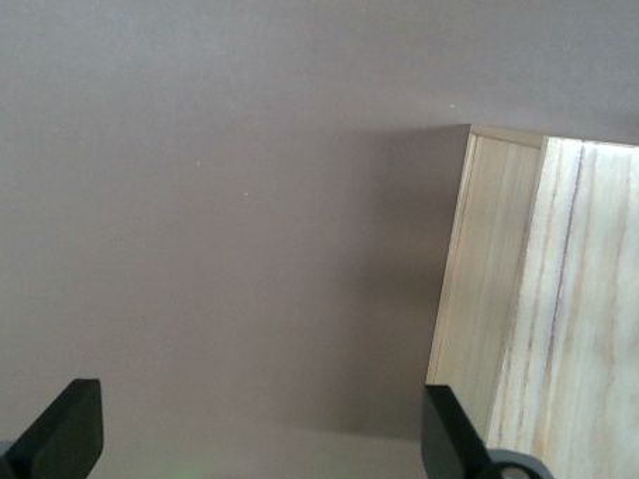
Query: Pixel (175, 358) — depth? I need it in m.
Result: 0.700 m
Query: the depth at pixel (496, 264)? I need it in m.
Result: 0.522 m
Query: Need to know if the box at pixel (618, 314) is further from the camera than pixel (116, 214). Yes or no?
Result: No
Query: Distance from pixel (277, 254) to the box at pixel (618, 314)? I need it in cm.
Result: 36.4 cm
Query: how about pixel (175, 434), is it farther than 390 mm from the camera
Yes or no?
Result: Yes
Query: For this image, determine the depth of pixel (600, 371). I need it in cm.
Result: 47.3 cm
